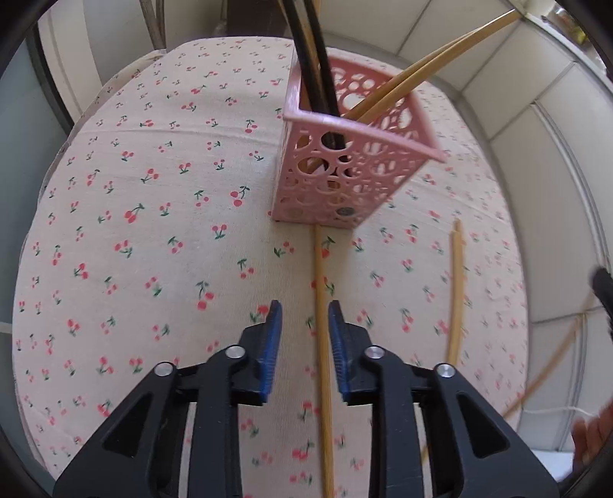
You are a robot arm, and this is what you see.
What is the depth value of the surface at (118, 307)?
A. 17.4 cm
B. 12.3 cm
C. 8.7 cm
B. 12.3 cm

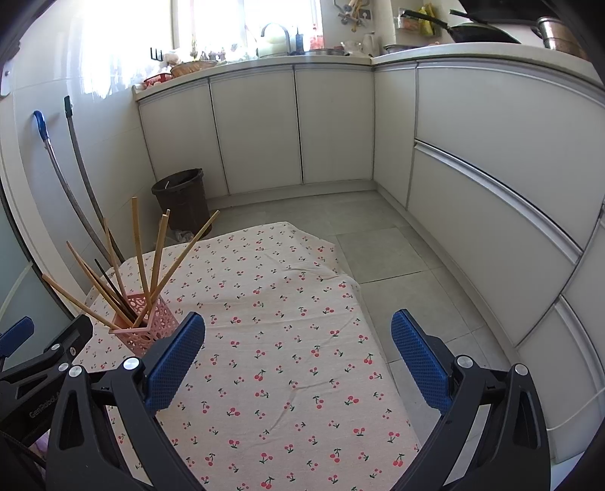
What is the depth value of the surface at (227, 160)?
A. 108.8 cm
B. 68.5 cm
A. 108.8 cm

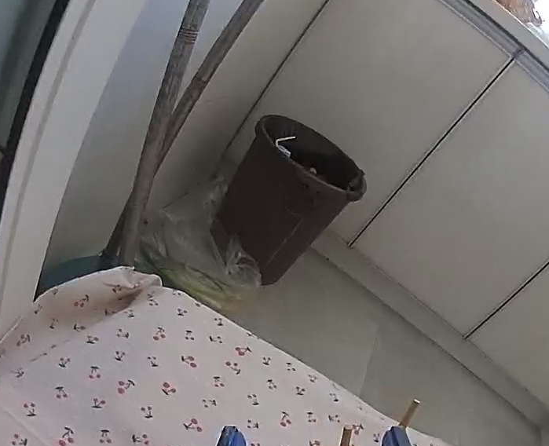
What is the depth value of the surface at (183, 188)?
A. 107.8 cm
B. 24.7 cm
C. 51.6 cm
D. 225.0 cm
A. 107.8 cm

